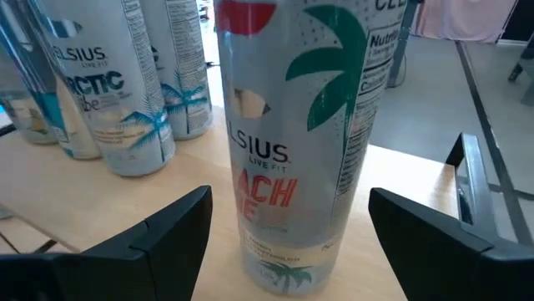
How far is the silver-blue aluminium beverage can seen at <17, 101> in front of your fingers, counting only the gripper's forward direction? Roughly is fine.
Around 5 in to go.

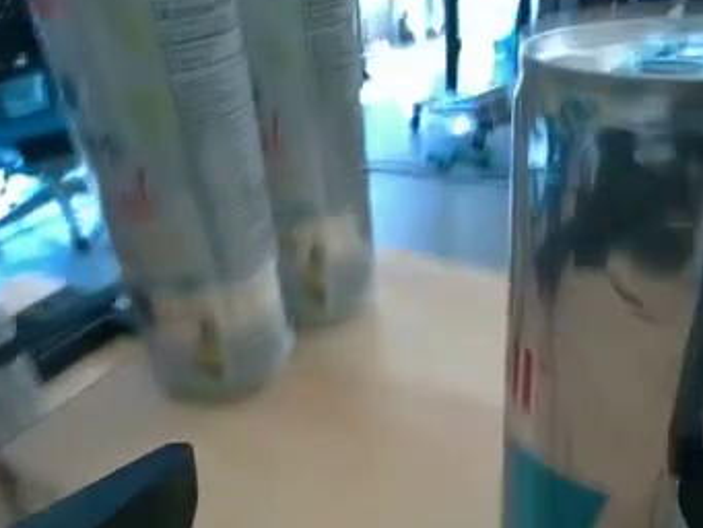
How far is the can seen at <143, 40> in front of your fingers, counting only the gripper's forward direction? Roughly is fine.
Around 4 in to go.

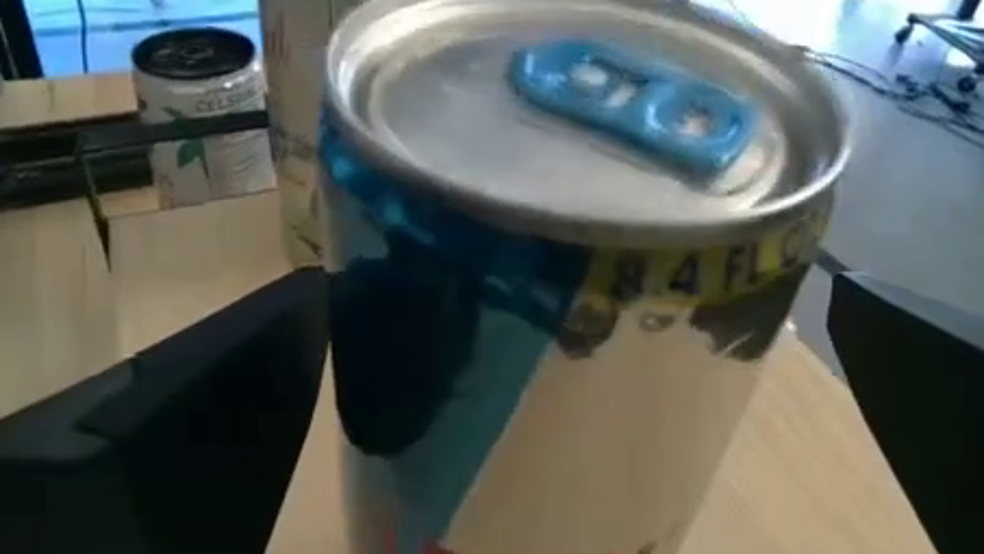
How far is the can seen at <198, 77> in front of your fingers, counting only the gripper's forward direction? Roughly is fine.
Around 9 in to go.

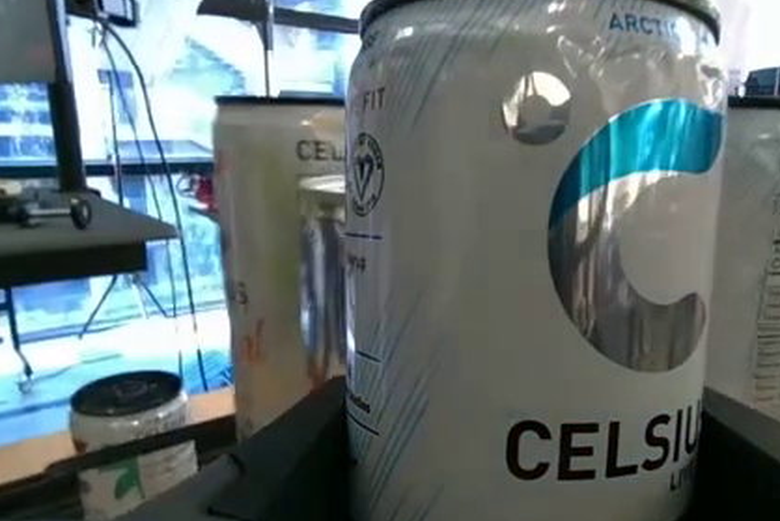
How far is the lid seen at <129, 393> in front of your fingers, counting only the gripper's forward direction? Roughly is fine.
Around 7 in to go.

